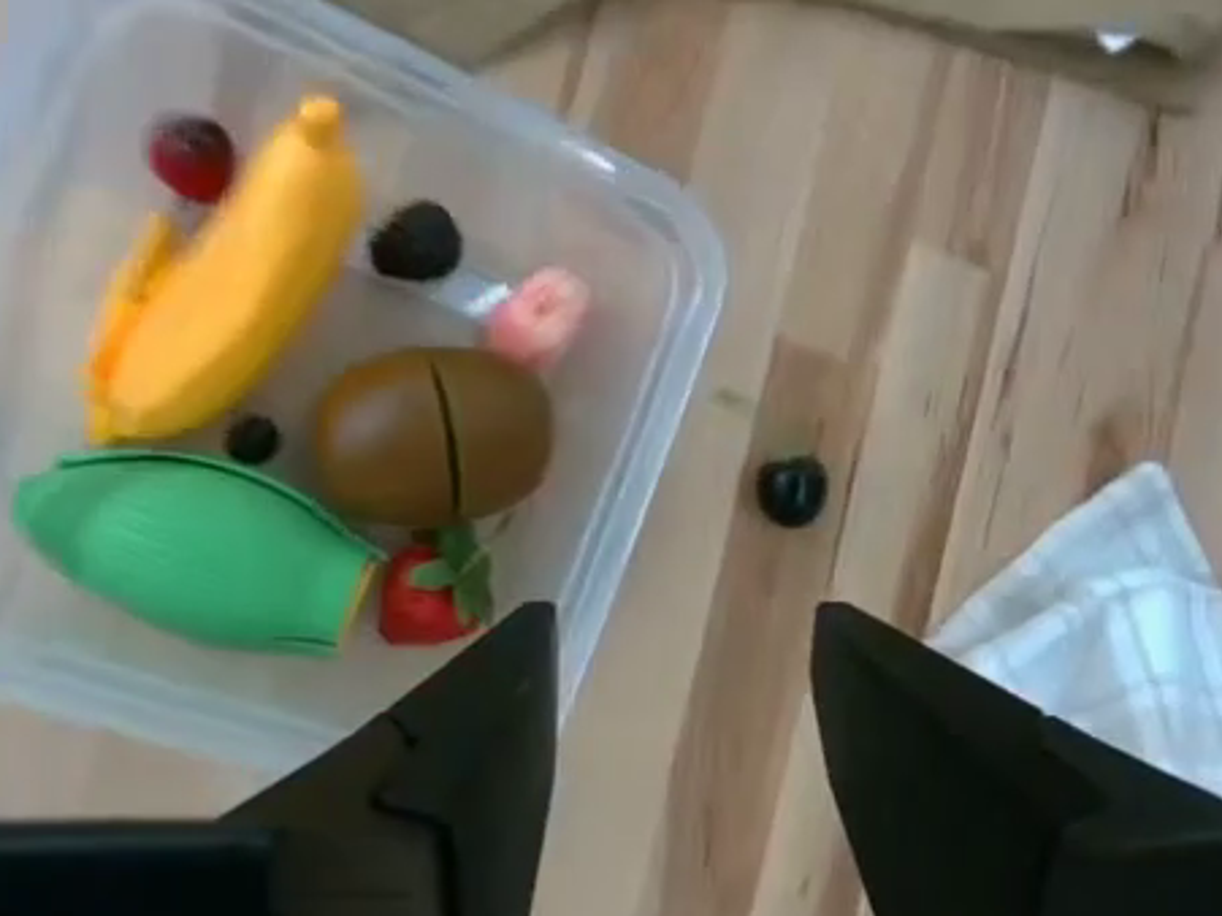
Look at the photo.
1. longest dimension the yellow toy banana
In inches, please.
4 in
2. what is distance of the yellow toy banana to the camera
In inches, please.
9 in
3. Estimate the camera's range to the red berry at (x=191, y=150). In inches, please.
9 in
